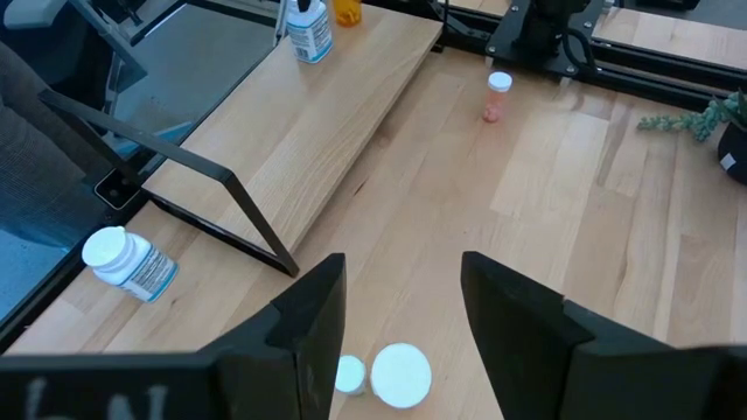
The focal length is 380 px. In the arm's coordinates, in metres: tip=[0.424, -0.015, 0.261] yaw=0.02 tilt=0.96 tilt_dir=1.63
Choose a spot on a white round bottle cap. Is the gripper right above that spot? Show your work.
White round bottle cap: pixel (400, 369)
Spot straight below the gripper: (402, 389)
Gap right in the image ≈ -0.001 m
Gap up in the image ≈ 0.014 m
Image right, in the arm's axes = (cos(yaw), sin(yaw)) = (cos(0.02), sin(0.02)) = (1.000, 0.020)
Image up, in the arm's axes = (-sin(yaw), cos(yaw)) = (-0.020, 1.000)
Move = gap right × image right + gap up × image up = -0.001 × (1.000, 0.020) + 0.014 × (-0.020, 1.000) = (-0.001, 0.014) m
New position = tip + move = (0.424, -0.015) + (-0.001, 0.014) = (0.423, -0.001) m
Length of the move = √((-0.001)² + 0.014²) = 0.014 m
Lined up (within 0.02 m)? 0.014 < 0.02, so yes
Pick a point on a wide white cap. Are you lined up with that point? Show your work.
Wide white cap: pixel (105, 244)
Spot straight below the gripper: (402, 389)
Gap right in the image ≈ -0.265 m
Gap up in the image ≈ 0.117 m
Image right, in the arm's axes = (cos(yaw), sin(yaw)) = (cos(0.02), sin(0.02)) = (1.000, 0.020)
Image up, in the arm's axes = (-sin(yaw), cos(yaw)) = (-0.020, 1.000)
Move = gap right × image right + gap up × image up = -0.265 × (1.000, 0.020) + 0.117 × (-0.020, 1.000) = (-0.267, 0.112) m
New position = tip + move = (0.424, -0.015) + (-0.267, 0.112) = (0.157, 0.097) m
Length of the move = √((-0.267)² + 0.112²) = 0.290 m
Lined up (within 0.02 m)? 0.290 ≥ 0.02, so no
